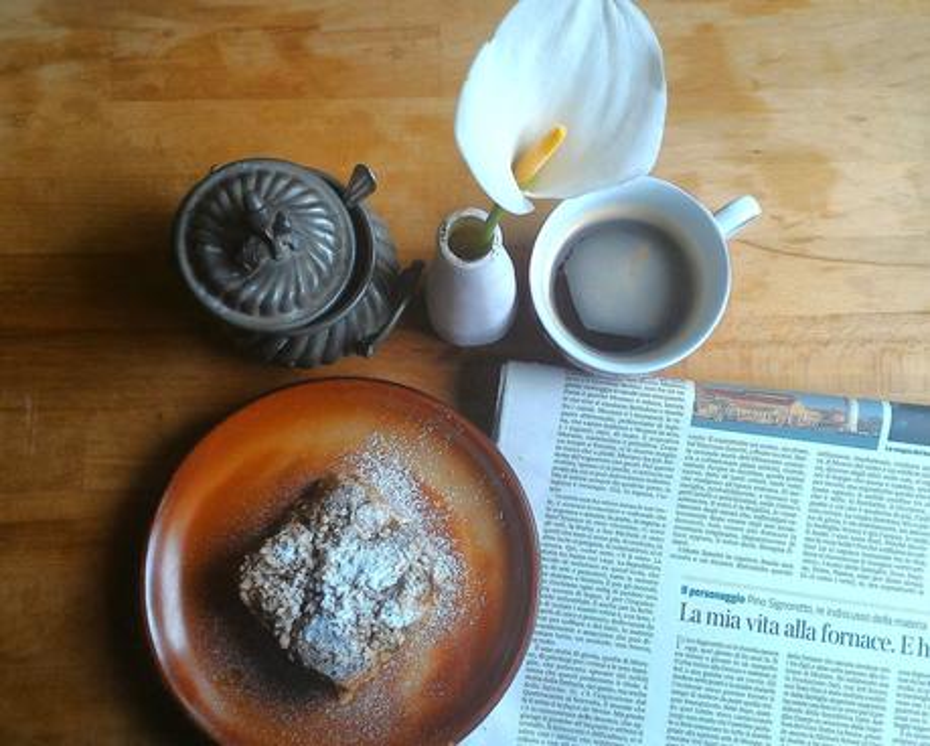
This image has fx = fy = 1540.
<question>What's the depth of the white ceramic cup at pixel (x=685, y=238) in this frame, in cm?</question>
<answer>75.7 centimeters</answer>
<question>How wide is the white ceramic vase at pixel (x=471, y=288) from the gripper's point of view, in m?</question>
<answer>0.042 meters</answer>
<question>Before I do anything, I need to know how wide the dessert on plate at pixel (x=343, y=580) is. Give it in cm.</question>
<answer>8.3 centimeters</answer>
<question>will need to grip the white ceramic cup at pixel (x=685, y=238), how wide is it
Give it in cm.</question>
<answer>9.0 centimeters</answer>
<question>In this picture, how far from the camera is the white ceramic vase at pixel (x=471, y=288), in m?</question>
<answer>0.708 meters</answer>
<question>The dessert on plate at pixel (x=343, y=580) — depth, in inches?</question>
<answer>28.8 inches</answer>
